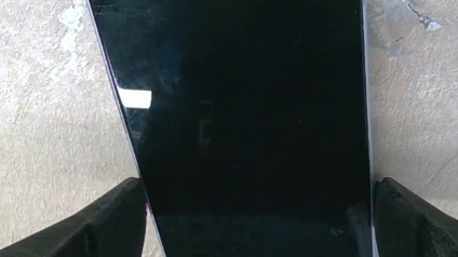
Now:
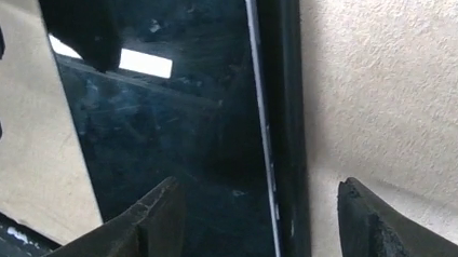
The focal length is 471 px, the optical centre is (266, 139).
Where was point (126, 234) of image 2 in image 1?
on the gripper
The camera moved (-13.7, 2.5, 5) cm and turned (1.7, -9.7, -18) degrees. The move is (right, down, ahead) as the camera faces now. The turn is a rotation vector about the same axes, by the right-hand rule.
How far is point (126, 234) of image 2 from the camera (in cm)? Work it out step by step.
In image 1: it moves with the camera, so can't triangulate
Estimated depth: about 9.5 cm
